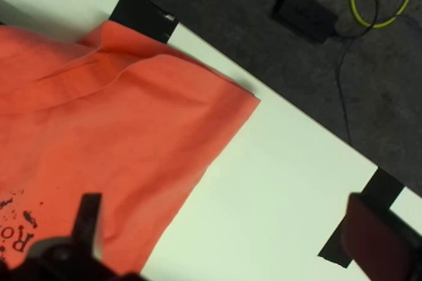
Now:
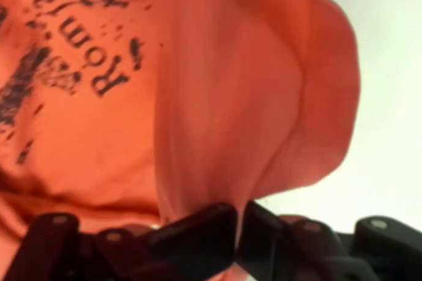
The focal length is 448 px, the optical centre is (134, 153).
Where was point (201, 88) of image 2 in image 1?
hidden
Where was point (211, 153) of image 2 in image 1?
out of view
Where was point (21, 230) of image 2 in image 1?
out of view
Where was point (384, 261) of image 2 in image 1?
on the gripper
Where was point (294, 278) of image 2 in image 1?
on the gripper
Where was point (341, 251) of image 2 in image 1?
on the gripper
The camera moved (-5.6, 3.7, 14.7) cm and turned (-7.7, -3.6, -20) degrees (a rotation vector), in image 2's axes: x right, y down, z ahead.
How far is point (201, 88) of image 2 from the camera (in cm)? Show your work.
Same point in image 1: hidden, so can't triangulate
Estimated depth ≈ 16.4 cm
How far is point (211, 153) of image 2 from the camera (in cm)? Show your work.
Same point in image 1: out of view, so can't triangulate
Estimated depth ≈ 16.5 cm
